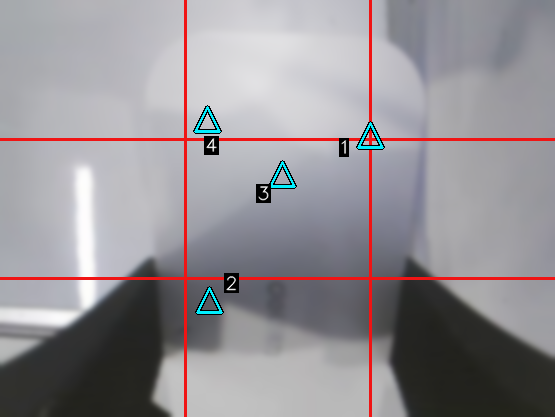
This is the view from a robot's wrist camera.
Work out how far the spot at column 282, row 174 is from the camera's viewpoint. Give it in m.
0.096 meters
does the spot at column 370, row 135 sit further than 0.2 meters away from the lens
No
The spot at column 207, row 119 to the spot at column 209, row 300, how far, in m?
0.045 meters
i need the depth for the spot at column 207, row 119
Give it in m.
0.093 meters
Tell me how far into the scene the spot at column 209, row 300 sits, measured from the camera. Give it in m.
0.106 meters
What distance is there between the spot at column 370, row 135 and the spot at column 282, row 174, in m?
0.021 meters
